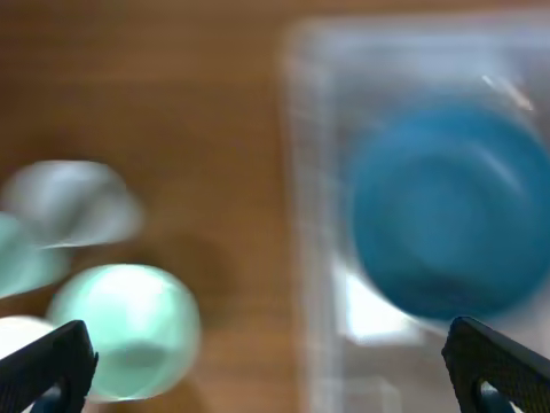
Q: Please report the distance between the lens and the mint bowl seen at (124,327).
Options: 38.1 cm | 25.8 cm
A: 38.1 cm
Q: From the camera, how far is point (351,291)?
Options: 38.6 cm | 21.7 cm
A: 38.6 cm
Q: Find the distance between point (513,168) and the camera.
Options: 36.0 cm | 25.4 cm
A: 36.0 cm
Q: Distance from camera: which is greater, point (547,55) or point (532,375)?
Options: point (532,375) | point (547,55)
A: point (547,55)
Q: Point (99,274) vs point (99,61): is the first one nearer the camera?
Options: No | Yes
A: Yes
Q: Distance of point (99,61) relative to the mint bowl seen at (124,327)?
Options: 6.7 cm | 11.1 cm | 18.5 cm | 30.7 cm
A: 30.7 cm
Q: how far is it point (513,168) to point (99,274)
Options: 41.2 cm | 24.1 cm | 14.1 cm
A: 41.2 cm
